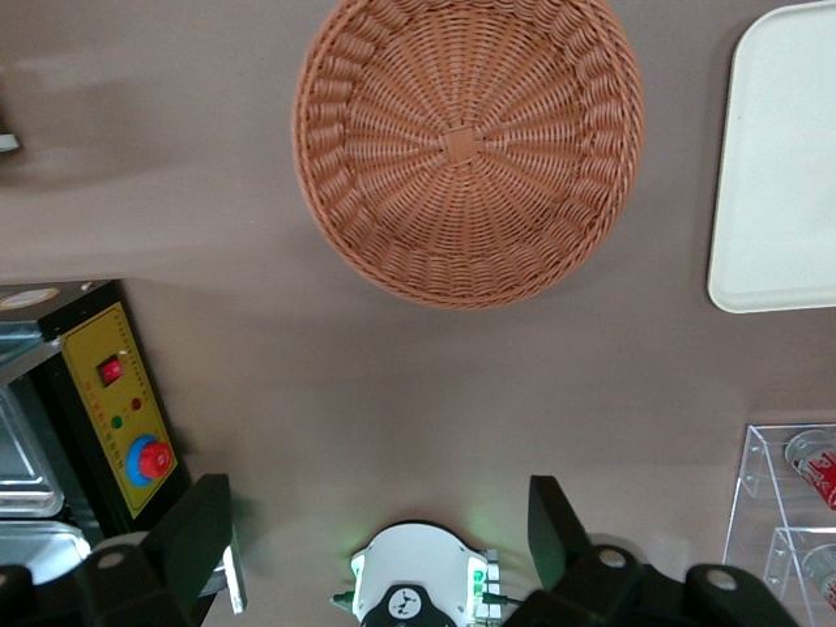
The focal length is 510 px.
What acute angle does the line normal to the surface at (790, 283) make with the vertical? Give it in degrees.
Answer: 0
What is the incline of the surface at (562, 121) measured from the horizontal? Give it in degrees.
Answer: 6
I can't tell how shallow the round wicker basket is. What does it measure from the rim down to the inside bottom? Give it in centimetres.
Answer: 4.7
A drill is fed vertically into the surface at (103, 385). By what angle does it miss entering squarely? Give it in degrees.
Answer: 89
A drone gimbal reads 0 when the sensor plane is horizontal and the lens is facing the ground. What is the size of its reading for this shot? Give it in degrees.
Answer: 24
